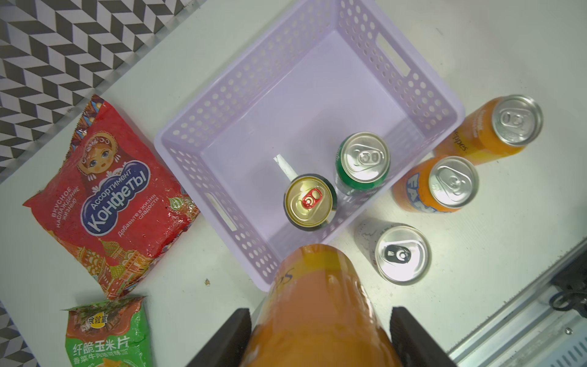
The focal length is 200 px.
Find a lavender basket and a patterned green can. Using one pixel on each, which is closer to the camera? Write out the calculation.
Lavender basket: pixel (333, 75), depth ≈ 35.8 cm
Patterned green can: pixel (363, 159), depth ≈ 23.8 cm
Depths: 23.8 < 35.8
Closer: patterned green can
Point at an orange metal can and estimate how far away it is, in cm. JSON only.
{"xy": [439, 186], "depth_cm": 22.9}
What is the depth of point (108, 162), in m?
0.322
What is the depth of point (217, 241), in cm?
35.5
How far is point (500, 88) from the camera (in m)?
0.341
